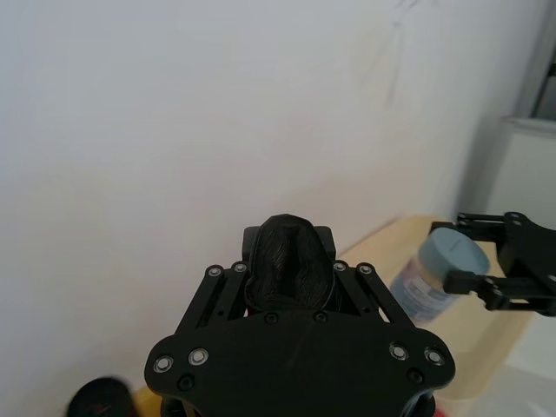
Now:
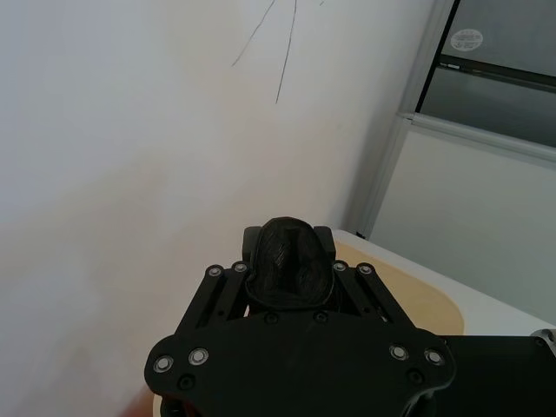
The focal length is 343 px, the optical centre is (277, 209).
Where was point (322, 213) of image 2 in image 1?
[428, 207]
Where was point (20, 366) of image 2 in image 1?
hidden
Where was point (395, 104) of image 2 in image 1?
[507, 112]
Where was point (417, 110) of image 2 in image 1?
[533, 113]
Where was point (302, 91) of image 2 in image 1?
[403, 102]
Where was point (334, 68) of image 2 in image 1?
[429, 84]
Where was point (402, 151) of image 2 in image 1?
[508, 152]
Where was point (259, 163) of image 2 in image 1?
[372, 152]
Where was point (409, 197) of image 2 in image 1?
[518, 194]
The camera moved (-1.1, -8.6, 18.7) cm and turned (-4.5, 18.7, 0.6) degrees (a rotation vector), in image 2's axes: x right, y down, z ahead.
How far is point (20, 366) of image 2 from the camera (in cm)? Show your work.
Match in image 1: hidden, so can't triangulate
Estimated depth ≈ 19.1 cm
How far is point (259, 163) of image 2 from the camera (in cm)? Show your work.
Match in image 1: (372, 152)
Lens distortion: small
With the camera's turn undone = (372, 152) rotated by (4.5, -18.7, -0.6) degrees = (258, 126)
Parallax in y = 126 - 163 = -37 px
Pixels from centre = 126 - 209 = -83 px
Depth = (focal length × move down - pixels from centre × move ahead) / parallax = (343 × (-8.6) - (-83) × 18.7) / (-37) = (-2949.8 - (-1552.1)) / (-37) = -1397.7 / (-37) = 37.8 cm
